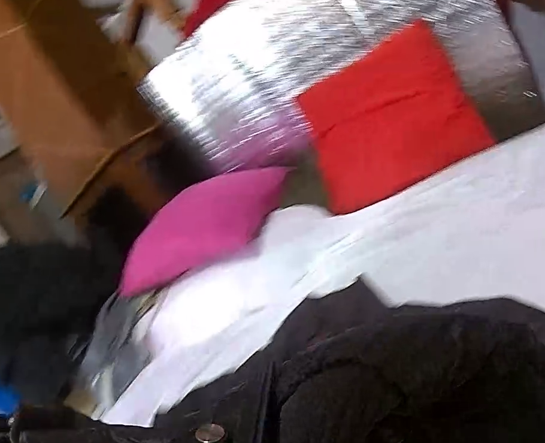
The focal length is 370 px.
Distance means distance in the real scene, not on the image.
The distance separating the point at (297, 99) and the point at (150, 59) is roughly sixty centimetres.
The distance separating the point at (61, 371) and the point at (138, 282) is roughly twenty-nine centimetres.
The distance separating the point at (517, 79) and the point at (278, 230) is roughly seventy-one centimetres.
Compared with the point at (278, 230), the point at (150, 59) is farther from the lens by forty-two centimetres.
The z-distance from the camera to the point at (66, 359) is seventy-four centimetres.
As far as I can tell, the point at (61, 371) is seventy-one centimetres from the camera.
